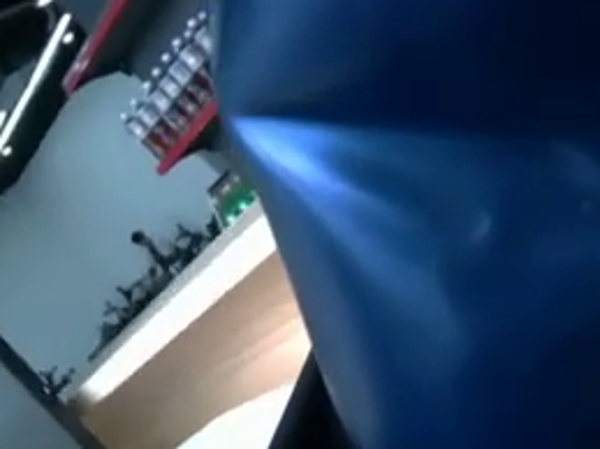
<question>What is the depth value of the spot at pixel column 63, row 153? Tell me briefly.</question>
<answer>I'd estimate 4377 millimeters.</answer>
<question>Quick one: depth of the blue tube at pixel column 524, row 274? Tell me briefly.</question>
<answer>That's 47 millimeters.</answer>
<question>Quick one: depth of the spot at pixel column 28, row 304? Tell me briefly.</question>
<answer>Looks like 4719 millimeters.</answer>
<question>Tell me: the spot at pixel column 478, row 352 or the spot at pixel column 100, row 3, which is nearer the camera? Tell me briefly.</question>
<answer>The spot at pixel column 478, row 352, it seems.</answer>
